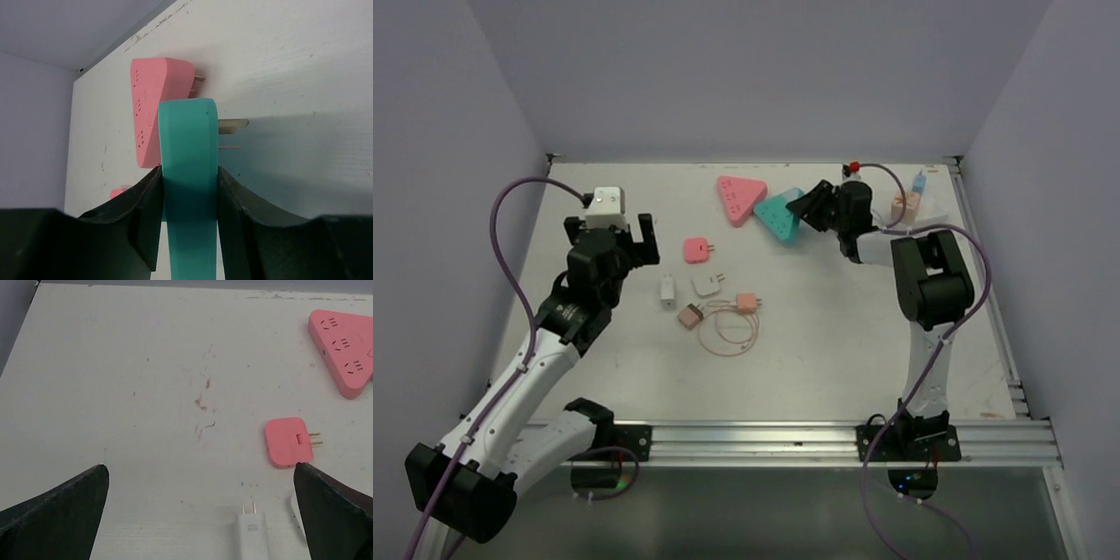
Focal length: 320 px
the white plug at (253, 529) distance to camera ... 31.7 centimetres
distance camera to the spot at (229, 363) ... 47.6 centimetres
which farther the spot at (91, 526) vs the spot at (50, 445) ... The spot at (50, 445)
